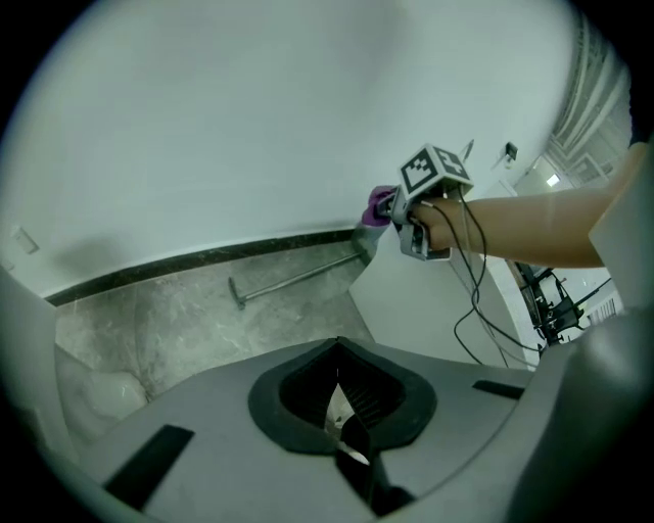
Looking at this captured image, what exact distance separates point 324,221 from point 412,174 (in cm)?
48.3

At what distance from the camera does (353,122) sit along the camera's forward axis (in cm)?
32.1

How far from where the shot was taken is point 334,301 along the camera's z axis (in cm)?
63.5

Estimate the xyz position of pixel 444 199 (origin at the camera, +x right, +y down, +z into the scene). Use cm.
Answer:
(16.1, -9.0, 18.8)

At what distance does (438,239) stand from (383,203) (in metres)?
0.136

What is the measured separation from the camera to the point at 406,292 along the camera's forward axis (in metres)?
0.426

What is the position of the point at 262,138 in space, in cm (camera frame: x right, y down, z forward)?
(-15.8, -27.5, 27.4)

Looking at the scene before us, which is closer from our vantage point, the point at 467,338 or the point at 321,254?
the point at 467,338

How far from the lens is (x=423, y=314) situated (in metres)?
0.392

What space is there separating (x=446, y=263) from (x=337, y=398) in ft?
1.760

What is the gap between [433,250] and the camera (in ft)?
0.731

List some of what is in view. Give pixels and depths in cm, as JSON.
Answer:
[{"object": "cloth", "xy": [372, 217], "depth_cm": 33.5}]

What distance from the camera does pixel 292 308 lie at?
55.7cm

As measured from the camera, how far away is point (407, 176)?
0.668 ft

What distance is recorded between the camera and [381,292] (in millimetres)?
511

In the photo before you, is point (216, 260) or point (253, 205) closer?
point (253, 205)

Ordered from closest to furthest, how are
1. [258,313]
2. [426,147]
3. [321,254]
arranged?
[426,147], [258,313], [321,254]

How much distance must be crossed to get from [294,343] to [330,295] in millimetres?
241
